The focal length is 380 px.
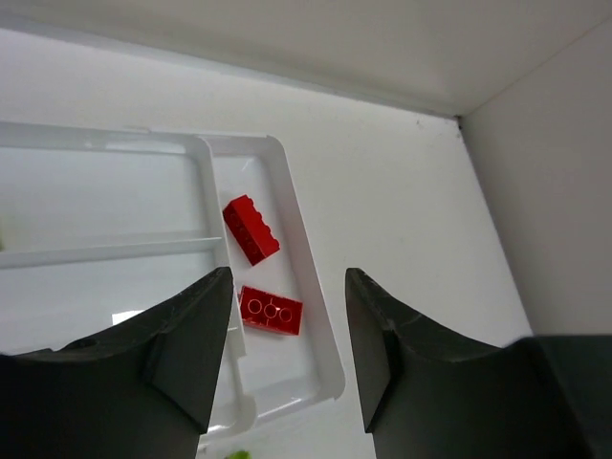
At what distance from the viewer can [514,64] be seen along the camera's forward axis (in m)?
0.579

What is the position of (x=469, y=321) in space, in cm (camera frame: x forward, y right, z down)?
(51.8, 22.4, 12.1)

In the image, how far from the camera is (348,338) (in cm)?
40.6

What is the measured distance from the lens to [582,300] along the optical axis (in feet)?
1.840

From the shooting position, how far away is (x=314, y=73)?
50.4 centimetres

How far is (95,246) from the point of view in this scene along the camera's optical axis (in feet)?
0.932

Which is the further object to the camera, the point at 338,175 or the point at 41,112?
the point at 338,175

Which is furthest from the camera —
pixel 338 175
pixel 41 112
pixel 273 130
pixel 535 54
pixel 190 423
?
pixel 535 54

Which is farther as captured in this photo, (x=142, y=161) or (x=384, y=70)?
(x=384, y=70)

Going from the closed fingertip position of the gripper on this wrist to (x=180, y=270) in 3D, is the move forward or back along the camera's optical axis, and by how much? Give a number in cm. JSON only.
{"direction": "forward", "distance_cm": 18.7}

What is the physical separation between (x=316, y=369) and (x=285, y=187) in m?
0.187

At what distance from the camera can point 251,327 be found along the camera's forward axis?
0.353 meters

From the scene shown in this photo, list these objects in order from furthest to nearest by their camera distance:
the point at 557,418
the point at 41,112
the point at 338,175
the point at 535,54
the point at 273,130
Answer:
the point at 535,54
the point at 338,175
the point at 273,130
the point at 41,112
the point at 557,418

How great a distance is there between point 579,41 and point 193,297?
2.276 ft

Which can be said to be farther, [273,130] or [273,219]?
[273,130]

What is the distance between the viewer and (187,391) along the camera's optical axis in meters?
0.093

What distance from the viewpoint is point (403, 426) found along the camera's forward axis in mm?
70

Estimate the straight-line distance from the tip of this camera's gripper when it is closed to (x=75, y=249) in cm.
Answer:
21.1

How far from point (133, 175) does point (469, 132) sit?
23.97 inches

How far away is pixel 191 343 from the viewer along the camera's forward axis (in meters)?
0.096

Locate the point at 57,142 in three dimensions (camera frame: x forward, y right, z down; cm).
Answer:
(30.9, -20.9, -7.7)

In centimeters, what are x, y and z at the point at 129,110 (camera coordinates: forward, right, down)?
(36.6, -17.6, -12.3)

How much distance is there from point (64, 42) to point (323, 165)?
0.297 m

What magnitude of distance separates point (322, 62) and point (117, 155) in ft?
0.942

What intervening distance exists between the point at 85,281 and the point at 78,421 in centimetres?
28.1

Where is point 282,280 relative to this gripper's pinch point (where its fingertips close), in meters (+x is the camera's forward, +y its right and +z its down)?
(0.236, -0.020, 0.031)

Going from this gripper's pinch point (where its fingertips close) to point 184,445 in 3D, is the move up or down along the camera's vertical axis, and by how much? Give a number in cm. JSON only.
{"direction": "down", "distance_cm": 3.5}
